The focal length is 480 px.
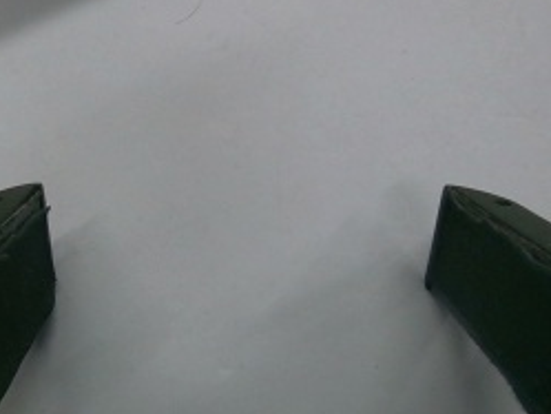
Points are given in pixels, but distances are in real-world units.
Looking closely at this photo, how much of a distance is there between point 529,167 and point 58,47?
126 millimetres

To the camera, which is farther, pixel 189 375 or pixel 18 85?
pixel 18 85

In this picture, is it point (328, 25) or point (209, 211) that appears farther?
point (328, 25)

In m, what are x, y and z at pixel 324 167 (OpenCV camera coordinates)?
(0.011, -0.010, 0.120)

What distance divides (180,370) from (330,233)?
0.045 m

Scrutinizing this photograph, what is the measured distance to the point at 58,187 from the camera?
0.108 metres

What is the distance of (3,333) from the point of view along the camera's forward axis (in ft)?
0.227

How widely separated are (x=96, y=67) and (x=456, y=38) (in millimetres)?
102

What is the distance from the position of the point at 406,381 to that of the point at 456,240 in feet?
0.107

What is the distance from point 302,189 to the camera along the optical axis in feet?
0.382

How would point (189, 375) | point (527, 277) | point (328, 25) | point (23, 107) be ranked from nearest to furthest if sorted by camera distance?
point (527, 277), point (189, 375), point (23, 107), point (328, 25)

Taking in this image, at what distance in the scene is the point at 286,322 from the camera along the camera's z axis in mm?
102

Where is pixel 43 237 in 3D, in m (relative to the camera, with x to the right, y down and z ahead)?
(-0.043, 0.006, 0.084)

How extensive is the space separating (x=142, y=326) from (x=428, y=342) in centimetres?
6.0

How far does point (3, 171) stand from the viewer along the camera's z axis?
0.107 metres

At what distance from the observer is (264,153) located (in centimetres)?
11.9

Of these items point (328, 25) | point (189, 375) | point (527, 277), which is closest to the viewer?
point (527, 277)

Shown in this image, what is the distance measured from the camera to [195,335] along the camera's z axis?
3.84 inches

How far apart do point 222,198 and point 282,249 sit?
0.018 metres

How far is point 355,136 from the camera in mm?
126

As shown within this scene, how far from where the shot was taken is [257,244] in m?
0.109

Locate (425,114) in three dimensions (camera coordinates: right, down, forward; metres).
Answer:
(0.038, -0.024, 0.132)

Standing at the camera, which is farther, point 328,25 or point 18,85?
point 328,25
